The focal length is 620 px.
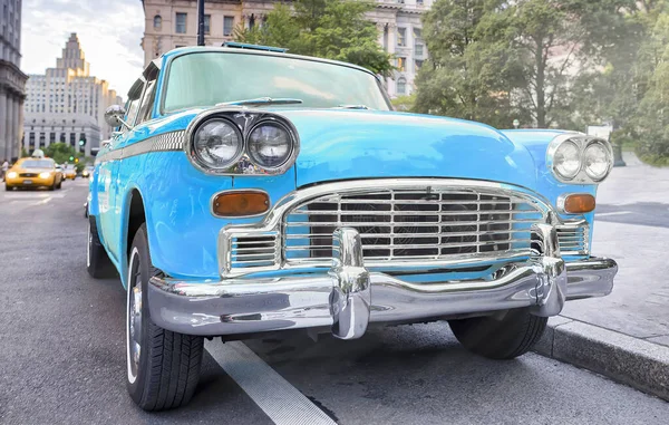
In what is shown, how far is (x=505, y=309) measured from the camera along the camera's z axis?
2723mm

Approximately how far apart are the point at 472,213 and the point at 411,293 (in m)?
0.57

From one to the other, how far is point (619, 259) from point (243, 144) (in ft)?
19.5

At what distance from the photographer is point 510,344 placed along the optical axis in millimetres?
3568

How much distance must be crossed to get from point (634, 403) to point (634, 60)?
3408cm

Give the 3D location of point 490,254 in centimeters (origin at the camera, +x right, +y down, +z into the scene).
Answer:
(71, 19, 284)

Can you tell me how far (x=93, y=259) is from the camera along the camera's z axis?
624 centimetres

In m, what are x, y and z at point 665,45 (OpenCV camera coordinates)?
(17.02, -8.61, 32.09)

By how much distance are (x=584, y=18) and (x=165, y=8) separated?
5057 cm

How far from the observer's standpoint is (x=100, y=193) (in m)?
4.85

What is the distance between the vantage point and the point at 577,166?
3.18 meters

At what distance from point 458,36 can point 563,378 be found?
37332mm

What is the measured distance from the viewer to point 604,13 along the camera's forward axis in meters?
32.0

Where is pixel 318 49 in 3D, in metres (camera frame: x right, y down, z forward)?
(-0.61, -6.18, 23.67)

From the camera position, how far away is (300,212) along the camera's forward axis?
2508 millimetres

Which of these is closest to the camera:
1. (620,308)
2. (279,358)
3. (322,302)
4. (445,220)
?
(322,302)

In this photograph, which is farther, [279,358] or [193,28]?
[193,28]

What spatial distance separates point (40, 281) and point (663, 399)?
5472 mm

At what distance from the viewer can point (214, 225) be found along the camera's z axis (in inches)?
96.0

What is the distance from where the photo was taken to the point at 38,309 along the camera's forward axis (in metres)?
4.96

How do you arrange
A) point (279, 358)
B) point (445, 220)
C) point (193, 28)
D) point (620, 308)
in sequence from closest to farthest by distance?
1. point (445, 220)
2. point (279, 358)
3. point (620, 308)
4. point (193, 28)

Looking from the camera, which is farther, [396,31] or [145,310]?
[396,31]

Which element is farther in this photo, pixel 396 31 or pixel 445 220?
pixel 396 31
